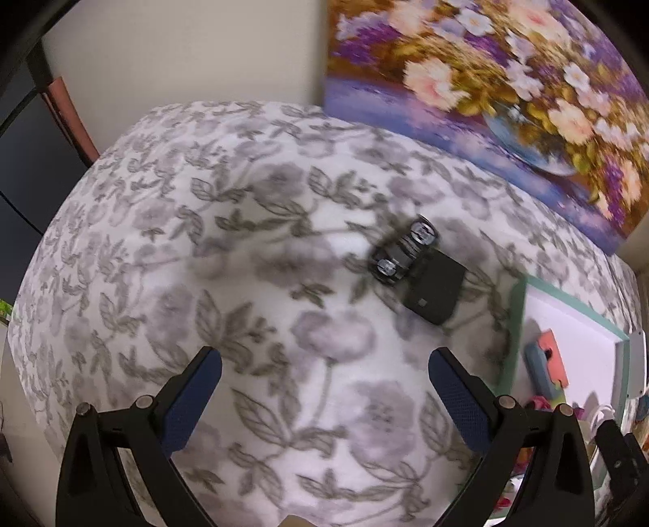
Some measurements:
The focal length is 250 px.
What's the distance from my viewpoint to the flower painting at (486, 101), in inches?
8.2 inches
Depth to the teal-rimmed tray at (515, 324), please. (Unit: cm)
17.6 centimetres
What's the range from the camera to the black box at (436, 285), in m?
0.186 metres
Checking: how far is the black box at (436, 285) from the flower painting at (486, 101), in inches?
10.5 inches
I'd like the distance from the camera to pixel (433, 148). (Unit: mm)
300 millimetres
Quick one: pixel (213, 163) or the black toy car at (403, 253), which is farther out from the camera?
pixel (213, 163)
